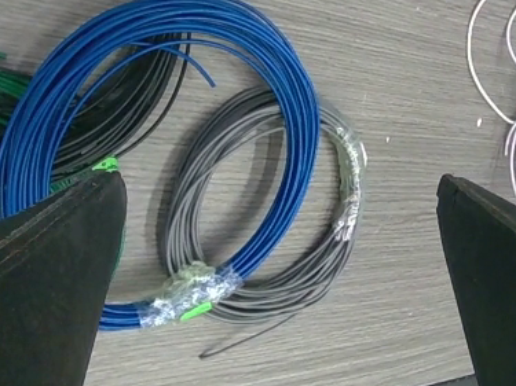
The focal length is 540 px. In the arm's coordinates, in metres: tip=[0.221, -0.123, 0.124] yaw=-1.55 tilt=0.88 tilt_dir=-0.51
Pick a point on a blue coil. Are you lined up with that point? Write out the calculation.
Blue coil: pixel (231, 25)
Going straight down, the gripper lands at: (156, 129)
Offset right in the picture ≈ 0.026 m
Offset up in the picture ≈ 0.045 m
Picture right, in the arm's axes = (cos(yaw), sin(yaw)) = (cos(-1.55), sin(-1.55)) = (0.021, -1.000)
Picture up, in the arm's axes = (-sin(yaw), cos(yaw)) = (1.000, 0.021)
Move = offset right × picture right + offset up × picture up = 0.026 × (0.021, -1.000) + 0.045 × (1.000, 0.021) = (0.046, -0.025) m
Goal = tip + move = (0.221, -0.123) + (0.046, -0.025) = (0.267, -0.148) m
Length of the move = √(0.046² + (-0.025)²) = 0.052 m
Lined up (within 0.02 m)? 0.052 ≥ 0.02, so no
